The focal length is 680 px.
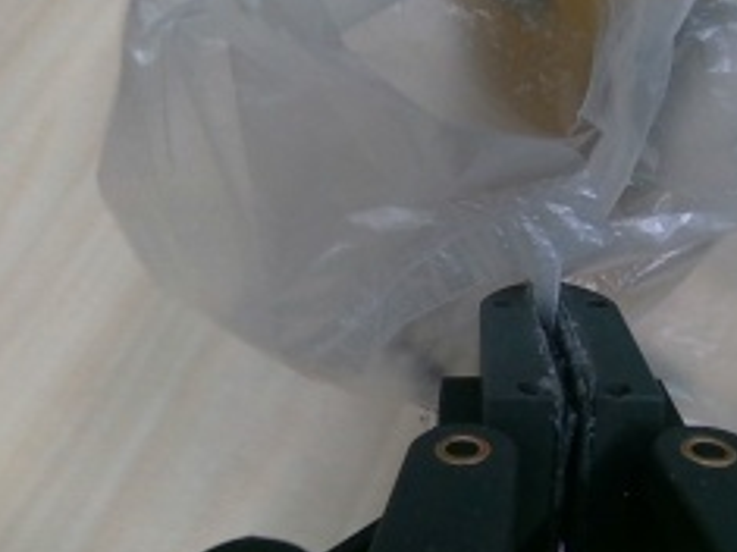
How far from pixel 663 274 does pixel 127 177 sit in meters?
0.16

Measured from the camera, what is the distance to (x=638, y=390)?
2.94 inches

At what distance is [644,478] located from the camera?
7.0 centimetres

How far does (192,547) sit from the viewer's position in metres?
0.18

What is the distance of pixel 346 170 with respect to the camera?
0.583 feet

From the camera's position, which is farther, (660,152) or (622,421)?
(660,152)

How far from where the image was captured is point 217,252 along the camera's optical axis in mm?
203

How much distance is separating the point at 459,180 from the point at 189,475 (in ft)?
0.34

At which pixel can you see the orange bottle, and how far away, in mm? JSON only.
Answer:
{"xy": [556, 29], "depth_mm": 159}

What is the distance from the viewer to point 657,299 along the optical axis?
169 mm

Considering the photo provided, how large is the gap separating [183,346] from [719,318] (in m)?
0.15

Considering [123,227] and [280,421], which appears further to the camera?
[123,227]

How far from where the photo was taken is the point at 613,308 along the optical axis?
98 millimetres

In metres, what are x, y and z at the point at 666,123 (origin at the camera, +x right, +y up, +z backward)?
(0.064, 0.033, -0.138)

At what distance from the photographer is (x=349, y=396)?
187mm

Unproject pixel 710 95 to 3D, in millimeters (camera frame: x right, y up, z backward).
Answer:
(73, 39, -137)

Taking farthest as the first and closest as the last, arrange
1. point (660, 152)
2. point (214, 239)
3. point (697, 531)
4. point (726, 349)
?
point (214, 239)
point (726, 349)
point (660, 152)
point (697, 531)

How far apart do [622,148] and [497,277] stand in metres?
0.04
